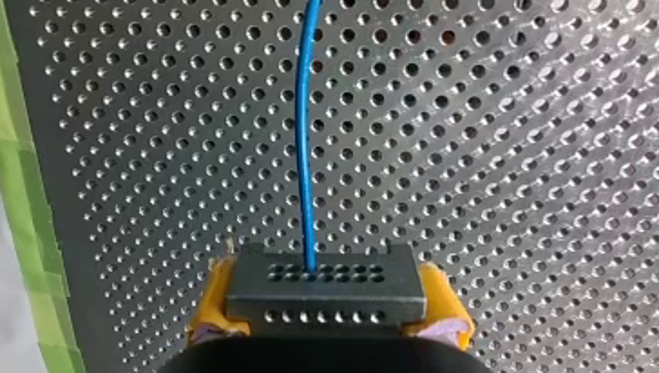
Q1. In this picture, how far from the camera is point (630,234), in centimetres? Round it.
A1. 37 centimetres

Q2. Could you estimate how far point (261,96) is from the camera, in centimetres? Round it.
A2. 37 centimetres

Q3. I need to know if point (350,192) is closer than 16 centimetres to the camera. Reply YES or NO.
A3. NO

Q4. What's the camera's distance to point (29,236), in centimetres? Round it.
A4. 46 centimetres

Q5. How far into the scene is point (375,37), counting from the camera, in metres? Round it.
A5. 0.34 metres

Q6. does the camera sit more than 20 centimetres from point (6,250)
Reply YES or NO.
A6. YES

